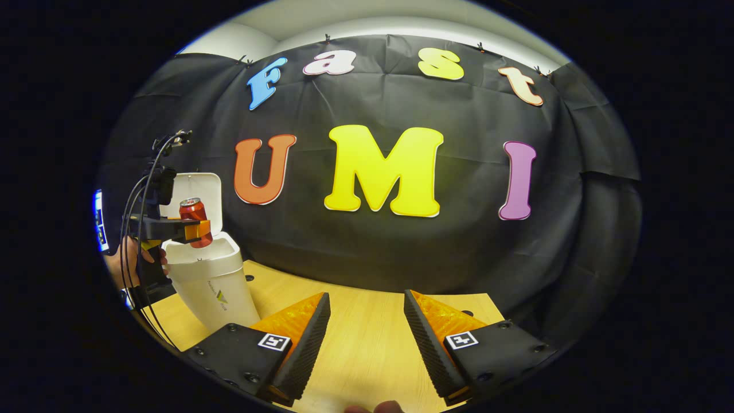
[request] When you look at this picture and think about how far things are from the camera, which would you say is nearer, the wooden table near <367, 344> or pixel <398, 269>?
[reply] The wooden table near <367, 344>.
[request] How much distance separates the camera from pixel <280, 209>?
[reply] About 623 millimeters.
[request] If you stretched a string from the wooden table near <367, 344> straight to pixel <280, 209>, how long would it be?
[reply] About 583 millimeters.
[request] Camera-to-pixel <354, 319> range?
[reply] About 475 millimeters.
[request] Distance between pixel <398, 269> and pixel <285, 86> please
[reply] About 973 millimeters.
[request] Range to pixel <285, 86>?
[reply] About 563 millimeters.
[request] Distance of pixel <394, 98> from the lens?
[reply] About 515 millimeters.
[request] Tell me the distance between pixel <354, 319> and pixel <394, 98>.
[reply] About 828 millimeters.
